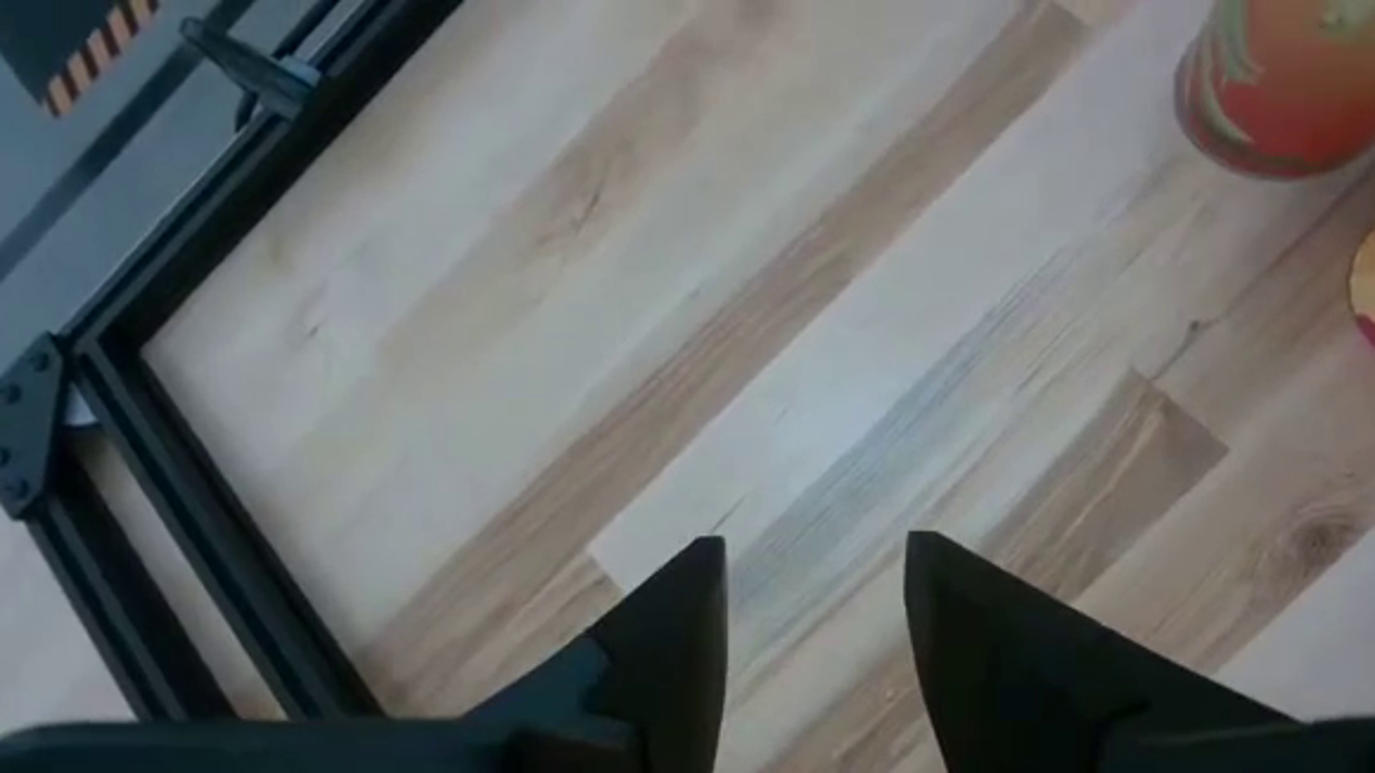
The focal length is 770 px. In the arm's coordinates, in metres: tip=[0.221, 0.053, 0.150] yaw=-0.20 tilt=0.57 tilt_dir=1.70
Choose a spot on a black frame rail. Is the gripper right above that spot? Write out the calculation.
Black frame rail: pixel (84, 366)
Where the gripper would land: (869, 575)
Gap right in the picture ≈ -0.348 m
Gap up in the picture ≈ 0.094 m
Picture right, in the arm's axes = (cos(yaw), sin(yaw)) = (cos(-0.20), sin(-0.20)) = (0.980, -0.199)
Picture up, in the arm's axes = (-sin(yaw), cos(yaw)) = (0.199, 0.980)
Move = gap right * picture right + gap up * picture up = -0.348 * (0.980, -0.199) + 0.094 * (0.199, 0.980) = (-0.322, 0.161) m
New position = tip + move = (0.221, 0.053) + (-0.322, 0.161) = (-0.101, 0.214) m
Distance to move = sqrt((-0.322)^2 + 0.161^2) = 0.360 m
Lined up (within 0.02 m)? 0.360 >= 0.02, so no
